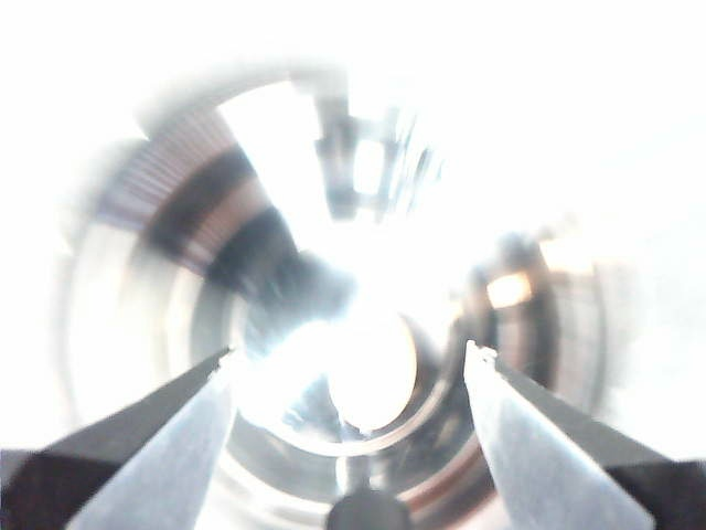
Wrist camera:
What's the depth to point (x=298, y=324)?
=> 312 millimetres
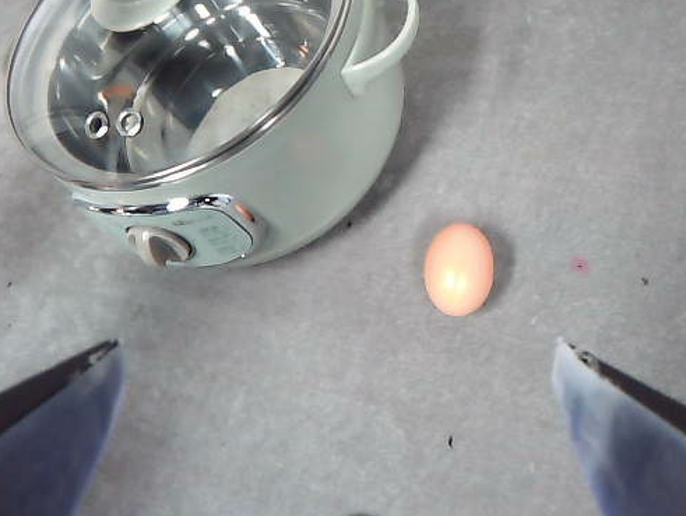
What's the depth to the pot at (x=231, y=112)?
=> 495 millimetres
